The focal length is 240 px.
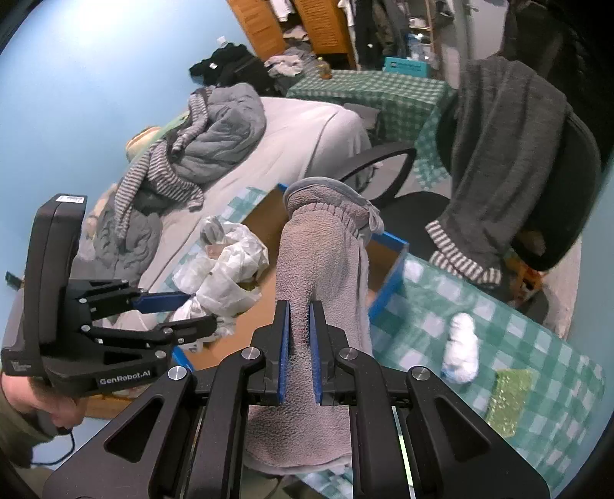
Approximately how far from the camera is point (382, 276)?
34.6cm

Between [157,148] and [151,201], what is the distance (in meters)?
0.275

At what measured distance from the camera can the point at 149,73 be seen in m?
1.251

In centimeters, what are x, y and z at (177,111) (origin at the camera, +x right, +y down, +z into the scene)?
(-103.8, -118.4, 160.3)

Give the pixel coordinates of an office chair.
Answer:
[566, 185]

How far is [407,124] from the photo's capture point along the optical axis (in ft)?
3.975

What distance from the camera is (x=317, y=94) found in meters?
1.444

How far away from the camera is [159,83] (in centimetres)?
136.6

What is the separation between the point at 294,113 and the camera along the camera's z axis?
3.802 feet

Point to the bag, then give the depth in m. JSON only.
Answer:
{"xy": [226, 268], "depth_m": 0.179}

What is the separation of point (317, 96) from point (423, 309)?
165.8cm

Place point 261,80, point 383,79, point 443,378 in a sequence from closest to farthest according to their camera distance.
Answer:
point 443,378 → point 383,79 → point 261,80

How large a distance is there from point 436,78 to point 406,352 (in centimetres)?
213.2

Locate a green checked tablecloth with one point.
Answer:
(499, 338)

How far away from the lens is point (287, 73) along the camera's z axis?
1555mm

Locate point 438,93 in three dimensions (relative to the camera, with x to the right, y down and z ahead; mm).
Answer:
(856, -942, 1017)

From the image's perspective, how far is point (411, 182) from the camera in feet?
4.079

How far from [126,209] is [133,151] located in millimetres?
782

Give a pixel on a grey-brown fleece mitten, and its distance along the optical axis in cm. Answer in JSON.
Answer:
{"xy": [318, 261], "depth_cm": 13.1}

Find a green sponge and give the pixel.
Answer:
(506, 399)

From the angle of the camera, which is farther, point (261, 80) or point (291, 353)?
point (261, 80)

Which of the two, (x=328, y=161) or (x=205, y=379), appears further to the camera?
(x=328, y=161)
